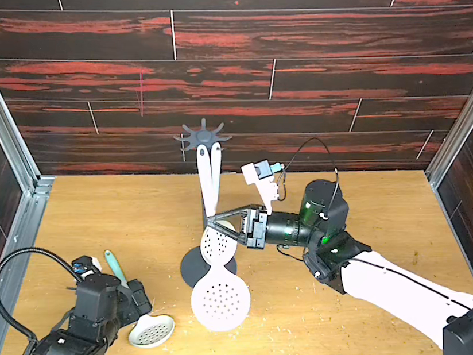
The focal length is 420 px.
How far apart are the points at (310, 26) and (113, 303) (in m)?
0.69
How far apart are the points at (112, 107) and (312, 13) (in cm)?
51.6
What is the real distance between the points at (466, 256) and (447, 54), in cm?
51.5
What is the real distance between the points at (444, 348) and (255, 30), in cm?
71.4
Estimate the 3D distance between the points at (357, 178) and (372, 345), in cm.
50.6
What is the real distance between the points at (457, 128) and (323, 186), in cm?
66.5
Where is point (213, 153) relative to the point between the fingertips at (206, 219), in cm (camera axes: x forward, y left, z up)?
-0.8, -1.1, 11.4
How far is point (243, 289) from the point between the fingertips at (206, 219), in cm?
13.8
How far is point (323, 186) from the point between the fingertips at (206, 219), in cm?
20.6
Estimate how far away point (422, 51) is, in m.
0.95
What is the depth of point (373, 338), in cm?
92.5
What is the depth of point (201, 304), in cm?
74.6
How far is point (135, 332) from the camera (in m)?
0.92
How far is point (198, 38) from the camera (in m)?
0.91
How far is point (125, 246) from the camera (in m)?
1.10
